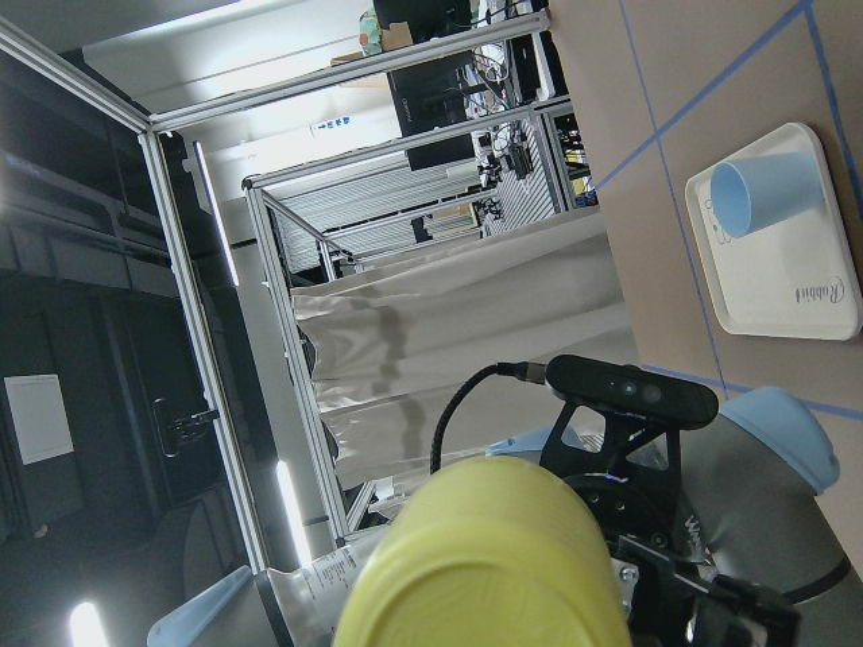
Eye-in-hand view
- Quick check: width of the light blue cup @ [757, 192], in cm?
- Approx. 6.7 cm.
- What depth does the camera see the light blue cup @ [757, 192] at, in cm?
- Approx. 58.3 cm.
